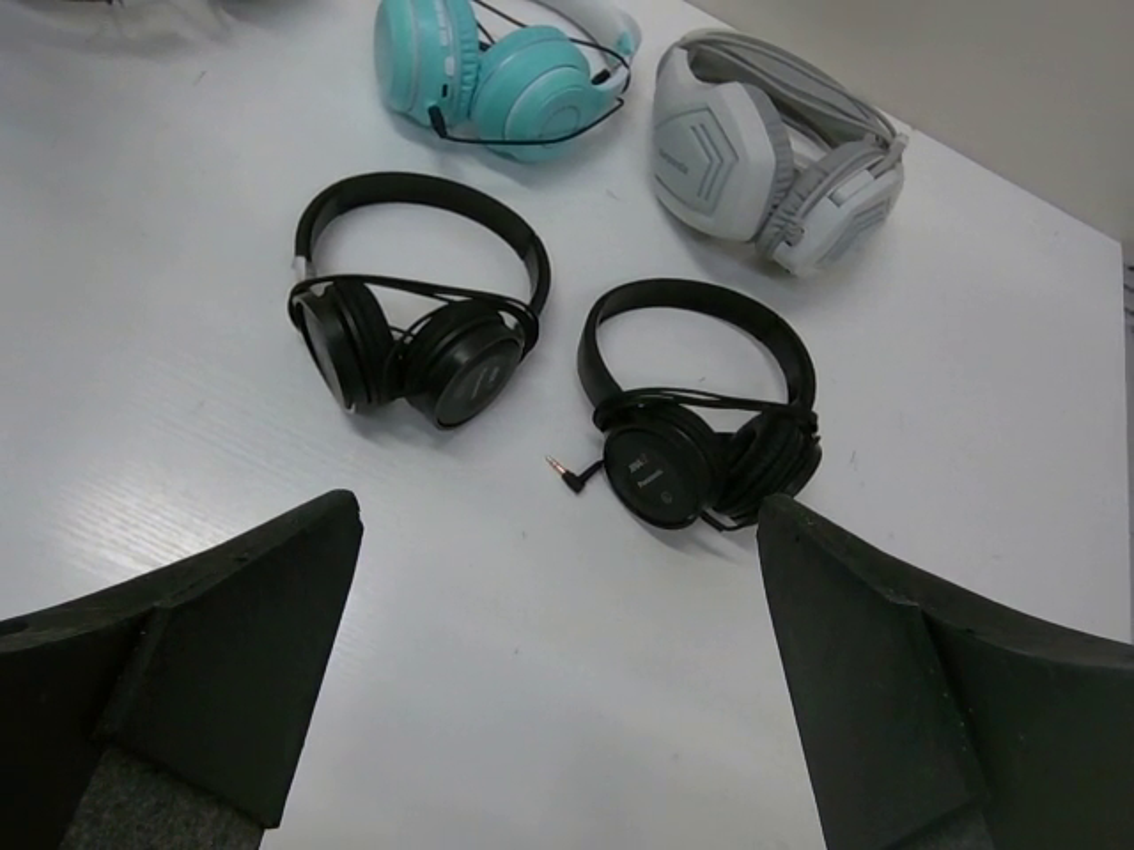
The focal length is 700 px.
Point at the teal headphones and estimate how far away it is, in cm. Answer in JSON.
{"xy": [528, 96], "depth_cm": 42.6}
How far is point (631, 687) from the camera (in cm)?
37.0
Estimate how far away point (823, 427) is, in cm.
47.1
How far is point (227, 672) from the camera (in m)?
0.10
